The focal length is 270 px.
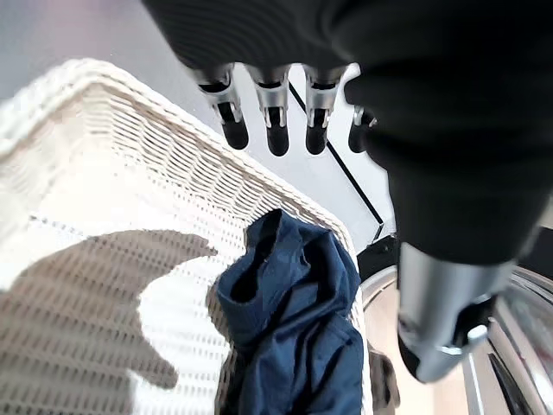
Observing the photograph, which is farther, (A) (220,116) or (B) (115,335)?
(B) (115,335)

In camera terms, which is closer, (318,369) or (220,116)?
(220,116)

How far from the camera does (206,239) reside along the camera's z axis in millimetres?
267

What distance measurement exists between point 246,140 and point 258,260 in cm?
12.5

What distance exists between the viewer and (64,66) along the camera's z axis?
184 mm

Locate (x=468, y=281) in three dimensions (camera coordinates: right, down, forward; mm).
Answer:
(44, 14, 65)

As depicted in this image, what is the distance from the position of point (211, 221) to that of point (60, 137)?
136 millimetres

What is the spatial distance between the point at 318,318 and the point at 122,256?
6.67 inches

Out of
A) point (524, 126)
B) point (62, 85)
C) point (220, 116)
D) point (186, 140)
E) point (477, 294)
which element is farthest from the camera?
point (186, 140)

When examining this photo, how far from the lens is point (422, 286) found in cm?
7.2

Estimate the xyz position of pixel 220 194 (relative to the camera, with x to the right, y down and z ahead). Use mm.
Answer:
(-67, -30, 289)

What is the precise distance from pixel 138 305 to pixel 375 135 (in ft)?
0.68

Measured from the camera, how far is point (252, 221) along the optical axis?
0.31 metres

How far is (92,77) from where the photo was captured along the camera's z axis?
0.644 feet

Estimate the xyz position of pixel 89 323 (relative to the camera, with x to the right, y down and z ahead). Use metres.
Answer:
(-0.127, 0.066, 0.178)

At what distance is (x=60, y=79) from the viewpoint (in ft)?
0.59

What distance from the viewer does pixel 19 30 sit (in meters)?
0.29

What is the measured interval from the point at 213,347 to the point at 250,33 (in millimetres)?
221

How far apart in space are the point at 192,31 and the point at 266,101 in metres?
0.07

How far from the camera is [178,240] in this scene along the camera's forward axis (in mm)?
246

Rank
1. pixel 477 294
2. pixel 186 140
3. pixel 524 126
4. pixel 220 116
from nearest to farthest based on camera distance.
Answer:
pixel 524 126, pixel 477 294, pixel 220 116, pixel 186 140

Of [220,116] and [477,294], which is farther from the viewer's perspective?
[220,116]

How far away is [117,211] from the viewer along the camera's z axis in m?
0.22
